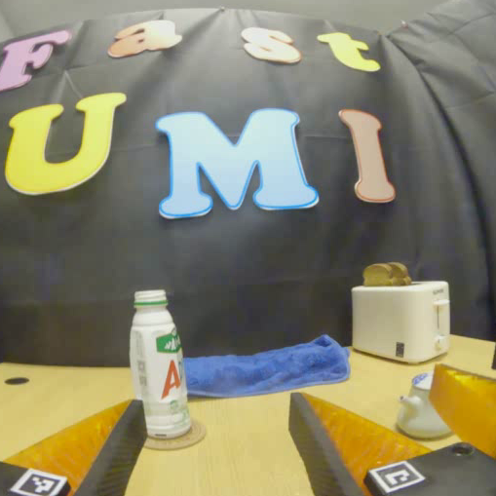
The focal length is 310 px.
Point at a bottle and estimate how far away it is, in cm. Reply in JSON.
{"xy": [160, 386], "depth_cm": 33.4}
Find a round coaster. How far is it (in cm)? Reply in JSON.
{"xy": [164, 444], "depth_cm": 32.5}
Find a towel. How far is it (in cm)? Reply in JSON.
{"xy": [307, 364], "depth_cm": 51.9}
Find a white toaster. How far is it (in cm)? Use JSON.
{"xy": [398, 311], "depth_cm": 51.3}
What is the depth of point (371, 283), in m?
0.623
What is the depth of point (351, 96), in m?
0.745
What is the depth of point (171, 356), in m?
0.343
